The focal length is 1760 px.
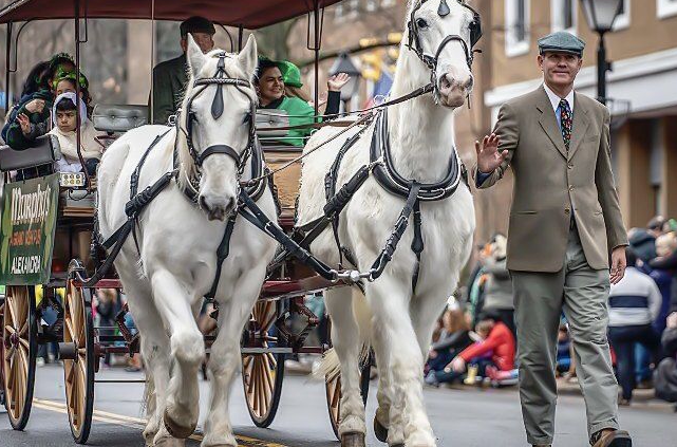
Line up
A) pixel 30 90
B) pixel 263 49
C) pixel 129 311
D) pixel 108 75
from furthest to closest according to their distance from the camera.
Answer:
1. pixel 108 75
2. pixel 263 49
3. pixel 30 90
4. pixel 129 311

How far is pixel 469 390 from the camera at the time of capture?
70.2ft

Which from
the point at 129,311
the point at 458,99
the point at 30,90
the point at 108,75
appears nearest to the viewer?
the point at 458,99

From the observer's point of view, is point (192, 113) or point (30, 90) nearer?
point (192, 113)

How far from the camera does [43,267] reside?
41.8ft

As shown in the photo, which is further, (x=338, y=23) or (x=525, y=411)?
(x=338, y=23)

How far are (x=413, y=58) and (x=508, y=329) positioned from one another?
442 inches

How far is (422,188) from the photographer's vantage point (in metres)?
10.2

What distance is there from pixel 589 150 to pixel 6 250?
225 inches

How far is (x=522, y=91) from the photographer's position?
3407 cm

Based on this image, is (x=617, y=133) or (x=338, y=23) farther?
(x=338, y=23)

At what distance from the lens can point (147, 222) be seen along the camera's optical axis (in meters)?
10.6

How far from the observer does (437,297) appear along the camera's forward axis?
1035 cm

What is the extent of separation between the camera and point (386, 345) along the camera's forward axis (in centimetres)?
1021

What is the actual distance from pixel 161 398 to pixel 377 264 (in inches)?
69.1

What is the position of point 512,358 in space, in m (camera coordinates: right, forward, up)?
(2.11, 21.39, -1.64)

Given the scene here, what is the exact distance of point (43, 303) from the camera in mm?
13307

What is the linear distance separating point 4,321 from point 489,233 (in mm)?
23409

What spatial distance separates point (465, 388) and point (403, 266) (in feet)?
39.2

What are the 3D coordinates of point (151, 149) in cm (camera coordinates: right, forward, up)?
(-118, 1114, 47)

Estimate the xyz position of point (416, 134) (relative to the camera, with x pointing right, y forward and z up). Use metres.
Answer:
(0.46, 10.27, 0.52)

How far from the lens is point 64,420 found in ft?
46.7

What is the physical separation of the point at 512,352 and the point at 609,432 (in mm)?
11778
